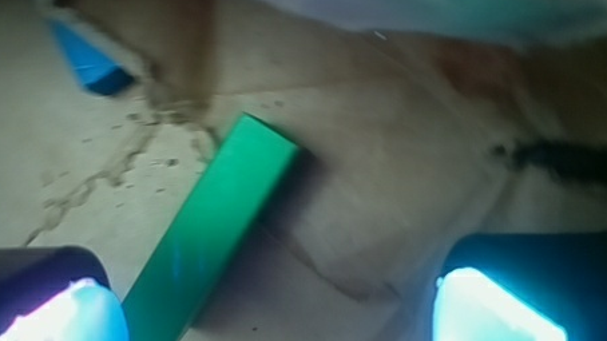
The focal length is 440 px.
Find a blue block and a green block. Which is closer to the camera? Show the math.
Blue block: pixel (86, 59), depth ≈ 12.5 cm
Green block: pixel (211, 240), depth ≈ 9.6 cm
Comparison: 9.6 < 12.5
Answer: green block
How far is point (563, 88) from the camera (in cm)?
11.8
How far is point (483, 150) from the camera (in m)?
0.12
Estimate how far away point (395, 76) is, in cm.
12.5
